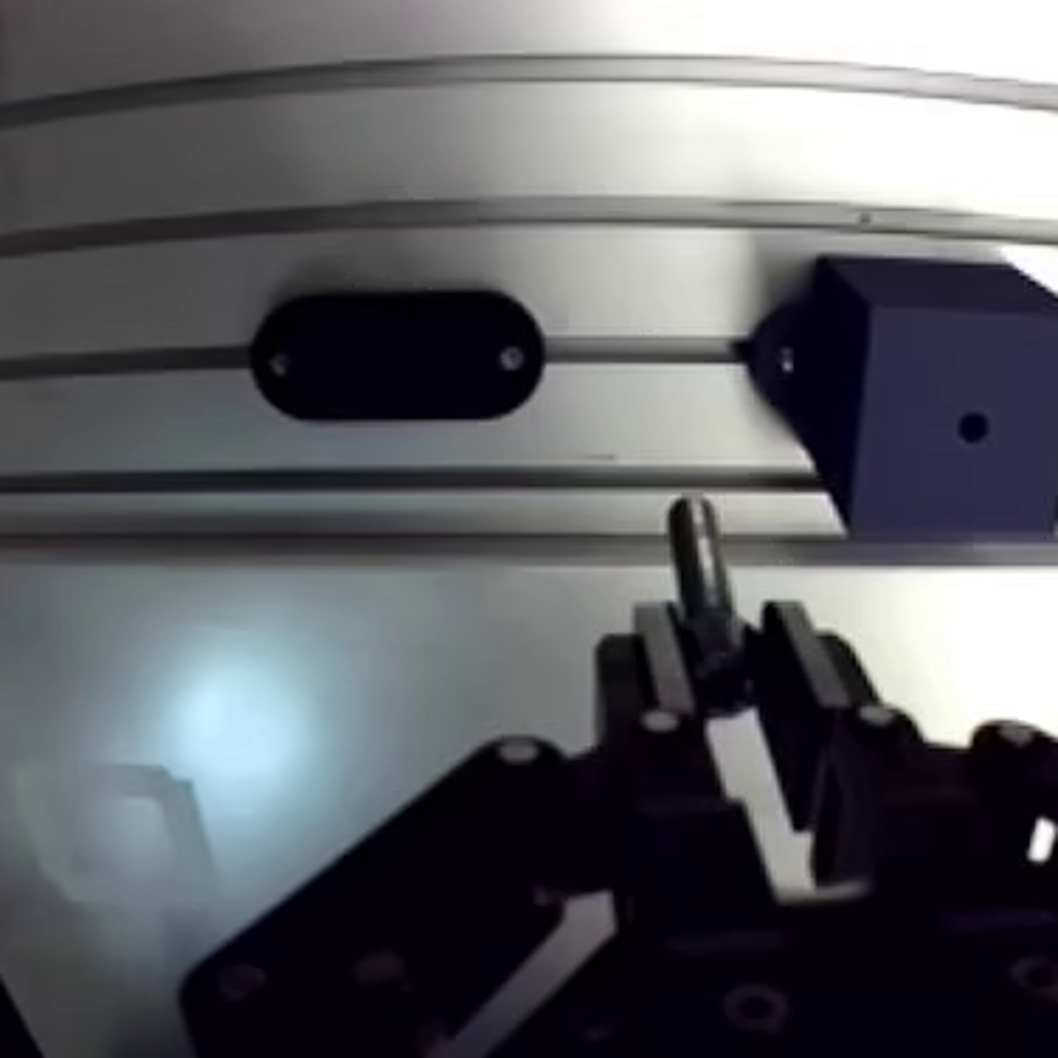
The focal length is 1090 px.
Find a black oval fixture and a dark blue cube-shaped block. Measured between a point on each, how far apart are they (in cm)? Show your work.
Black oval fixture: at (367, 358), depth ≈ 36.3 cm
Dark blue cube-shaped block: at (927, 353), depth ≈ 30.0 cm
Difference across the image ≈ 17.2 cm
Depth difference = 36.3 − 30.0 = 6.3 cm
Total distance = √(difference across the image² + depth difference²) = √(17.2² + 6.3²) = 18.3 cm
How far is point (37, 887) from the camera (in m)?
0.505
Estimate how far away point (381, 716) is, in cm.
44.3
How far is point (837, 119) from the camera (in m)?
0.334
